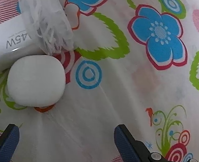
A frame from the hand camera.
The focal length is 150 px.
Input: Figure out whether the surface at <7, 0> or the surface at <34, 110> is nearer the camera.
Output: the surface at <34, 110>
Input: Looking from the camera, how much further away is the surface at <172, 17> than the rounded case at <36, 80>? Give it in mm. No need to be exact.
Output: 51 mm
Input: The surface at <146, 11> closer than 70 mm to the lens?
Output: no
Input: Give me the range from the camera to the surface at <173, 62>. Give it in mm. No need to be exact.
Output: 150 mm
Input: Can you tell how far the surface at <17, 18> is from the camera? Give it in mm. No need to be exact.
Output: 119 mm
